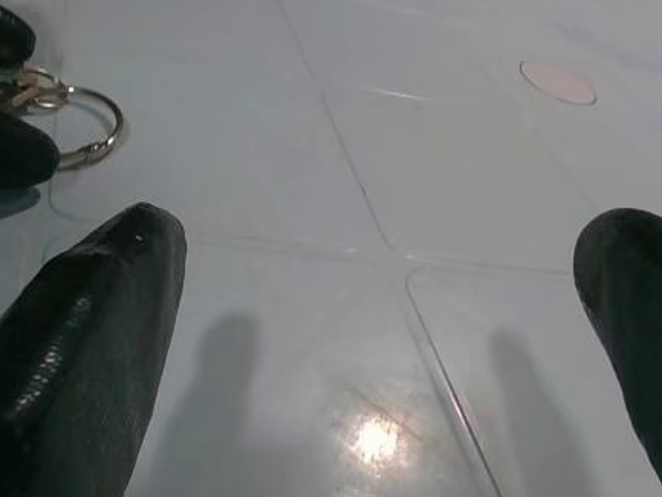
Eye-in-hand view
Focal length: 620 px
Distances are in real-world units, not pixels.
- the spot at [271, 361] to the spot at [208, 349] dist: 1.7 cm
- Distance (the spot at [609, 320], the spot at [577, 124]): 26.9 cm
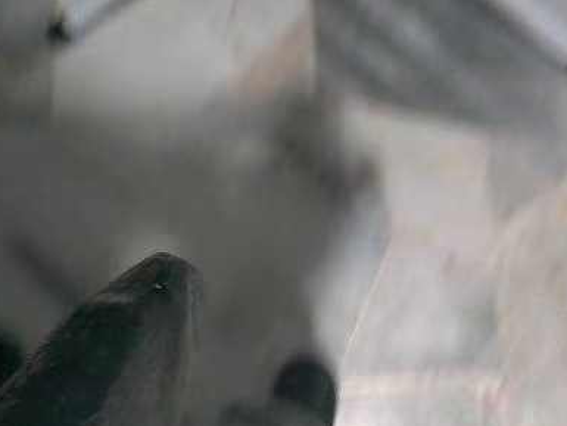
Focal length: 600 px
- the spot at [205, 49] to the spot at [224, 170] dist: 14.0 cm
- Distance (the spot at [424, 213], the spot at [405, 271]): 6.8 cm
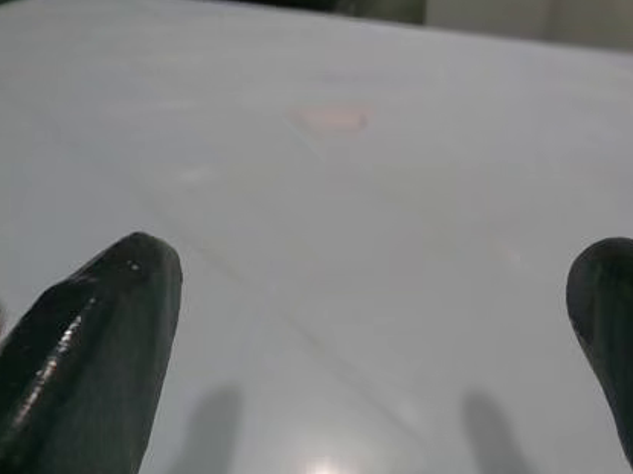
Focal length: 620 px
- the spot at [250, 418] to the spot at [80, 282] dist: 13.2 cm
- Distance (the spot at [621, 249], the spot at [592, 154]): 38.2 cm
